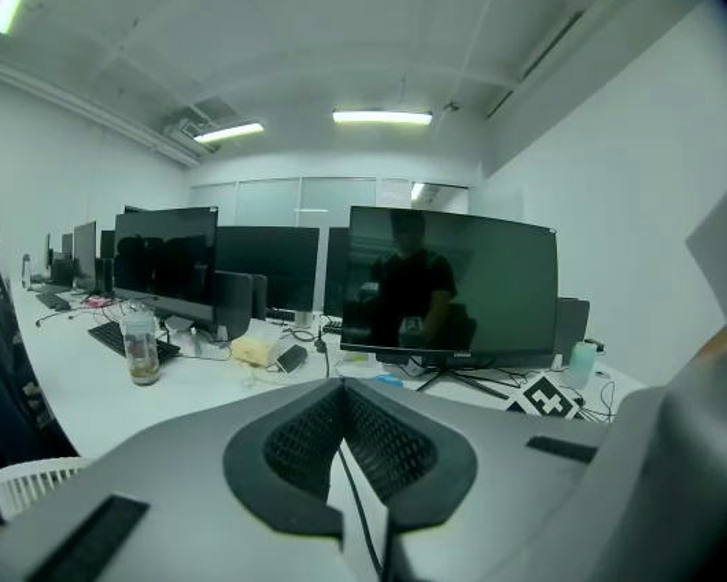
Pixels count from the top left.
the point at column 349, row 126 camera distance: 2970 millimeters
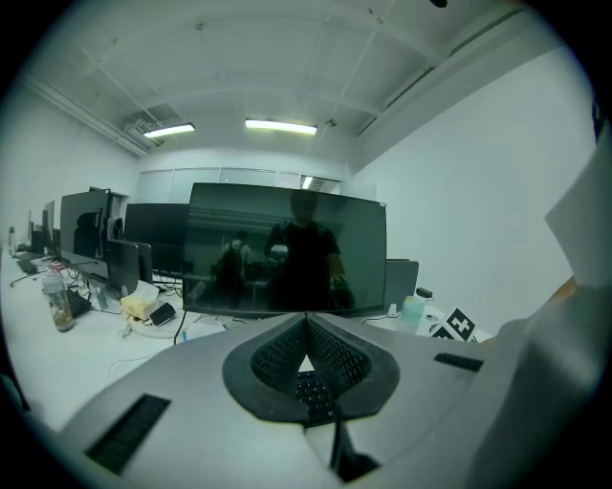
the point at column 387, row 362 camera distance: 46 millimeters
